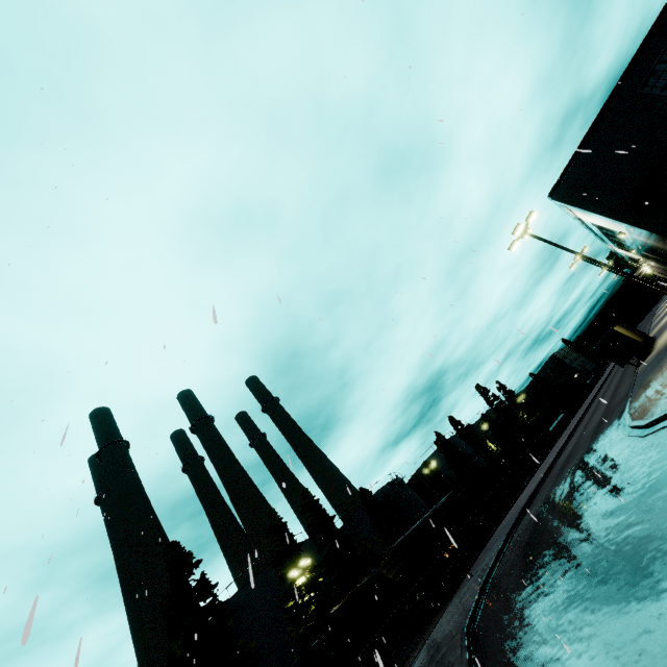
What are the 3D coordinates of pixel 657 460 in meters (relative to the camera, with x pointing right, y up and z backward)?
(10.29, -4.03, -10.60)

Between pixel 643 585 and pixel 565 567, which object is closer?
pixel 643 585

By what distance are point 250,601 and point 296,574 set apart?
22.5ft

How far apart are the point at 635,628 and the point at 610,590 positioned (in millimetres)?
1905

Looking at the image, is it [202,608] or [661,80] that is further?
[202,608]

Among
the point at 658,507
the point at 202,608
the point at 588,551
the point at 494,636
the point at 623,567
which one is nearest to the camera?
the point at 623,567

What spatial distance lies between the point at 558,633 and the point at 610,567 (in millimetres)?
1980

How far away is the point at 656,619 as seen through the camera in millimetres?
5406

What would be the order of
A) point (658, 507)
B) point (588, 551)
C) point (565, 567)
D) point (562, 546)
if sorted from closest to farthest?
point (658, 507)
point (588, 551)
point (565, 567)
point (562, 546)

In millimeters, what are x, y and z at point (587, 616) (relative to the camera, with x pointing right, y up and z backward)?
(5529, -6164, -7266)

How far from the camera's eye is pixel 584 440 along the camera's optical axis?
27734mm

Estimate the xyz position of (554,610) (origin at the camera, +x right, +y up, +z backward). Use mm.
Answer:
(5894, -7363, -8875)

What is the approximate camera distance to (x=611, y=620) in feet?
21.0

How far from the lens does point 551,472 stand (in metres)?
30.2

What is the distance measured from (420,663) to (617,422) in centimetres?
1778

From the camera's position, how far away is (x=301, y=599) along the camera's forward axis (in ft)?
97.0

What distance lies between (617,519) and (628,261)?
49.4 metres

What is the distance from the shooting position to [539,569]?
12.7 metres

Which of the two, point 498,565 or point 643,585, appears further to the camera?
point 498,565

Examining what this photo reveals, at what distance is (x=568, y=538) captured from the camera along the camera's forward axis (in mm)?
12438

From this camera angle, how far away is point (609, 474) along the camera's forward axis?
14.1 metres

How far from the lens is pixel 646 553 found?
708 cm

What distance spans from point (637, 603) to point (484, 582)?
51.2 ft
